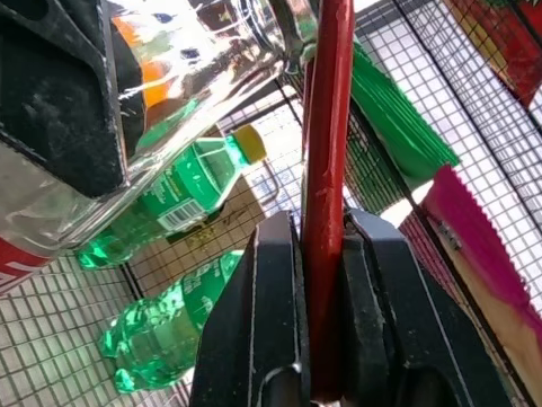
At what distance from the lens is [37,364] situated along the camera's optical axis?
0.754 feet

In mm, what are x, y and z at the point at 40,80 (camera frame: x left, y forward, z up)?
(33, 61, 17)

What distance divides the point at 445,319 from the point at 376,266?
0.013 meters

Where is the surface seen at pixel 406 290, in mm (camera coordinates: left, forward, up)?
(-21, 68, -13)

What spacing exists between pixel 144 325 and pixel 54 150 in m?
0.269

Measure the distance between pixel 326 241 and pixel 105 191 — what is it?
37mm

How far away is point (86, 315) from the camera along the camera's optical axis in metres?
0.303

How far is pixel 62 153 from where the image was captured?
6.4 cm

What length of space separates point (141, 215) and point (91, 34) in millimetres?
264

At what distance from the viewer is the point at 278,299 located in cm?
6.8

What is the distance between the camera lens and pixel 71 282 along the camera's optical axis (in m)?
0.305

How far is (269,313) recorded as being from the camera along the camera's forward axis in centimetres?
6.6

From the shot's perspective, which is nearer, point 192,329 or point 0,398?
point 0,398

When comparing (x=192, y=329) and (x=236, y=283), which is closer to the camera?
(x=236, y=283)

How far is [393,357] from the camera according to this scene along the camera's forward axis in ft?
0.203

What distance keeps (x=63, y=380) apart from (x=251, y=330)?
227mm

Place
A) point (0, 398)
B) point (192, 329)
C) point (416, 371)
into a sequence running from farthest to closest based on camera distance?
point (192, 329) → point (0, 398) → point (416, 371)

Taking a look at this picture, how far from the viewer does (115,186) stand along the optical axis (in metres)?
0.071

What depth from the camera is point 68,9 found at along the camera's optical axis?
0.198ft

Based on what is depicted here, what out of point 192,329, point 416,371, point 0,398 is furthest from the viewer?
point 192,329

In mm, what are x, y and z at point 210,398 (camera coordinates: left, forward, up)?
(8, 59, -26)
